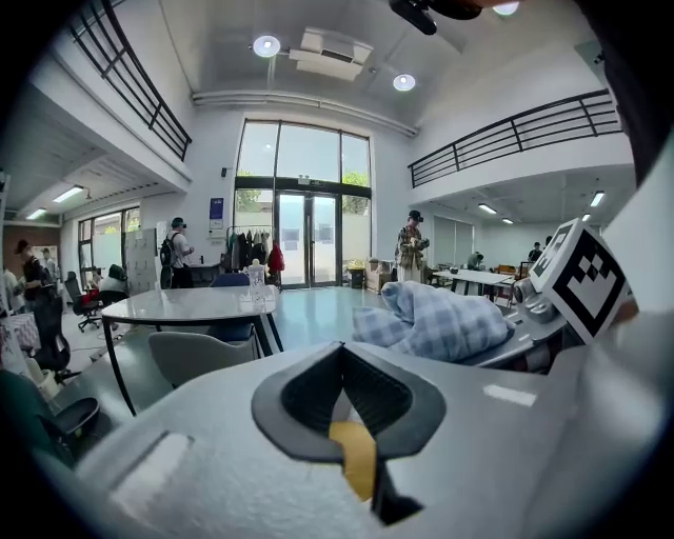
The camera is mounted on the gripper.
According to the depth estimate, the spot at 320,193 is 3.64 m from the camera.
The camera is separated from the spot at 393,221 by 4.12 m.
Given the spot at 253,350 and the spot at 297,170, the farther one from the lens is the spot at 297,170.
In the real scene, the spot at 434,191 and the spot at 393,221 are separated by 1.32 m, point to point.
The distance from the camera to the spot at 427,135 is 3.34 m.
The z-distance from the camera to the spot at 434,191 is 3.41 m.
